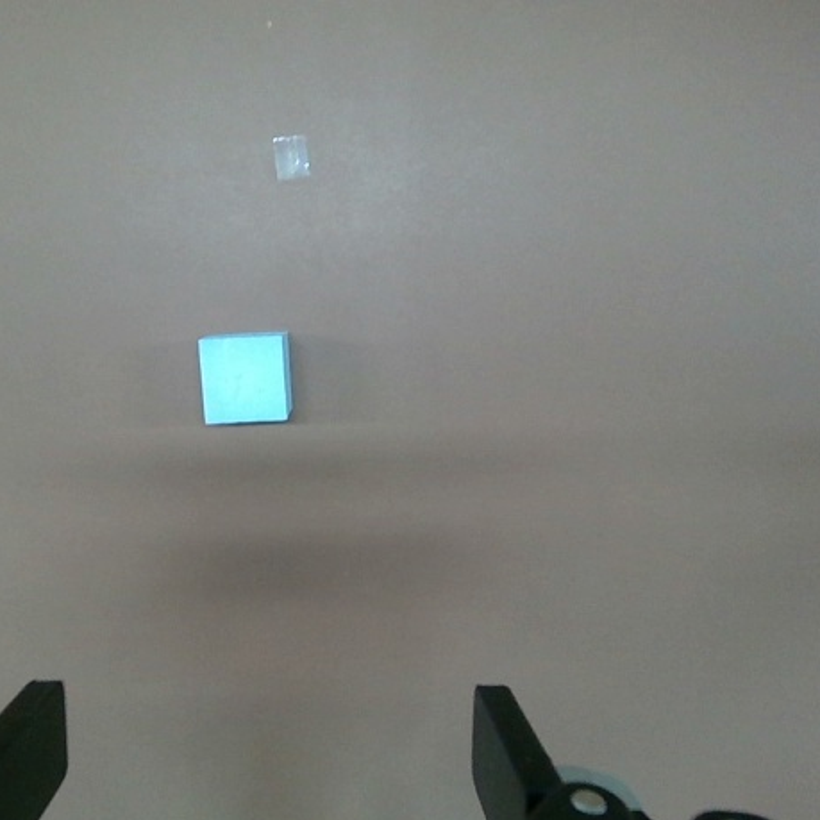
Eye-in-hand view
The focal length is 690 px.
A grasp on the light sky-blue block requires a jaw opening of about 6.4 cm.
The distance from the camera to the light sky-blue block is 49.4 cm.
